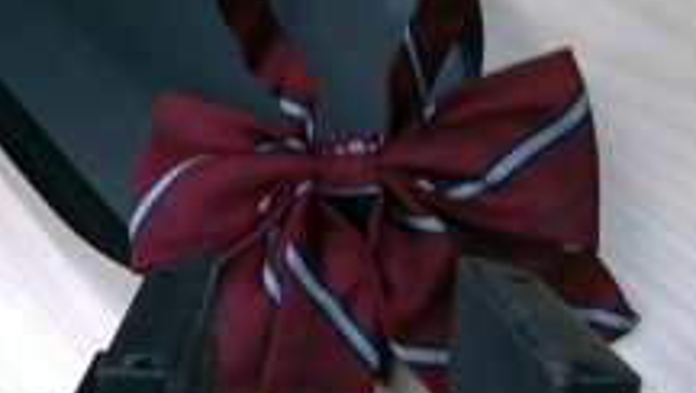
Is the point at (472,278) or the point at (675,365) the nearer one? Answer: point at (472,278)
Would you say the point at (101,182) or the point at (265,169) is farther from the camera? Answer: point at (101,182)
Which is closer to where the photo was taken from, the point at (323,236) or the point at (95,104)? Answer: point at (323,236)
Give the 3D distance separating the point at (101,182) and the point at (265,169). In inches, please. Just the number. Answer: 3.3
